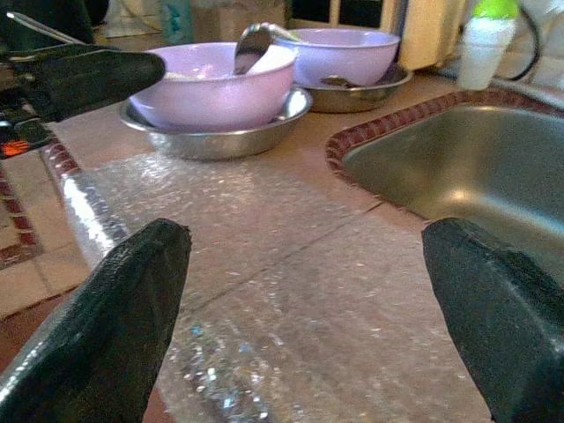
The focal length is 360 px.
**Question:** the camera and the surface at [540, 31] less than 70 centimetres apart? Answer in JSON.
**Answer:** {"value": true}

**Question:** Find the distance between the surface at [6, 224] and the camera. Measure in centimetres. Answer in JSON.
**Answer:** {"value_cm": 39.6}

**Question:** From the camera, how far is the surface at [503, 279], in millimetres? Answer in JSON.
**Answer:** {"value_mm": 67}

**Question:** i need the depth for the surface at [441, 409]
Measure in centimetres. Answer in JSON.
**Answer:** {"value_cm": 12.1}

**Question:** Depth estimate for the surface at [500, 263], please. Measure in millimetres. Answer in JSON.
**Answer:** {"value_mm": 69}

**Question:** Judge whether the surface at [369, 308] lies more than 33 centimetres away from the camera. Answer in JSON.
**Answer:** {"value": false}

